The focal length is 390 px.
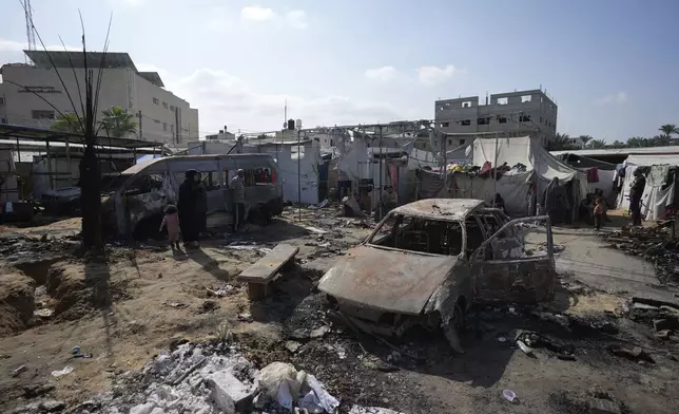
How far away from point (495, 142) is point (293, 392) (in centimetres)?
1644

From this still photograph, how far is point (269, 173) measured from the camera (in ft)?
41.7

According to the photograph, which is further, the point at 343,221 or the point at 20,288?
the point at 343,221

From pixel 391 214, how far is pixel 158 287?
3.80m

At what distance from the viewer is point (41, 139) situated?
13.8 meters

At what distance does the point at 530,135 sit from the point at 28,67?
45036 mm

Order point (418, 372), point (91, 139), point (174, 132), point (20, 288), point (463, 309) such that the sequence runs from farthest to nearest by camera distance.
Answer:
1. point (174, 132)
2. point (91, 139)
3. point (20, 288)
4. point (463, 309)
5. point (418, 372)

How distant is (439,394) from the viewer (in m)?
3.54

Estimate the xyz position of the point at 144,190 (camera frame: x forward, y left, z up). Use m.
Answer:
(9.48, 4.72, 0.40)

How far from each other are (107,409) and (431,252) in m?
4.10

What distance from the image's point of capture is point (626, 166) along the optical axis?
60.4ft

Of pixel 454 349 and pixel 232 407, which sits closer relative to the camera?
pixel 232 407

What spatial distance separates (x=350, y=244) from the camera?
10.1 meters

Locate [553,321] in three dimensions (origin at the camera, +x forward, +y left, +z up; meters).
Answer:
(5.05, -2.76, -1.48)

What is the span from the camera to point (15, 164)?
15945 millimetres

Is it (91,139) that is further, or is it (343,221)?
(343,221)

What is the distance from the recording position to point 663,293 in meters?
6.70

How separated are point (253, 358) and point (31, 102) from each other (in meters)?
46.8

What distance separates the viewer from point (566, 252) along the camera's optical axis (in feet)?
31.7

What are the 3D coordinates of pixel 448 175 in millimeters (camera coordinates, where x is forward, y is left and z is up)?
(16641, -4648, 1325)

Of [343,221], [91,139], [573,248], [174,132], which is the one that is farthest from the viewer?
[174,132]

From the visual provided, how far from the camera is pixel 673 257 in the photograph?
877 cm

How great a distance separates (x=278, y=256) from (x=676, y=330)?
5.68m
